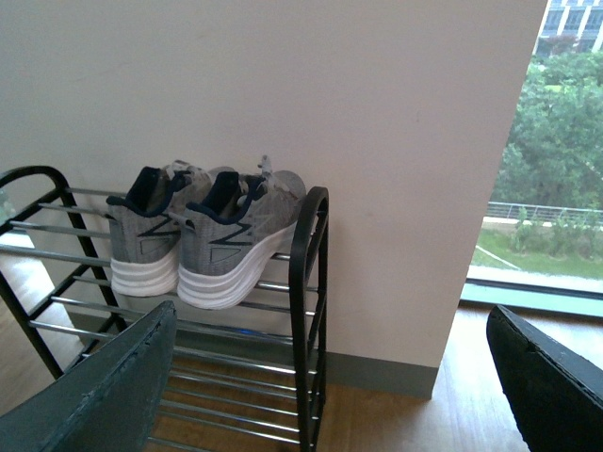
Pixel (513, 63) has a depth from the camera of 45 cm.
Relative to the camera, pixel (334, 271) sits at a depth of 69 cm.
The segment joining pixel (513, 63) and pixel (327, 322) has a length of 55 cm.
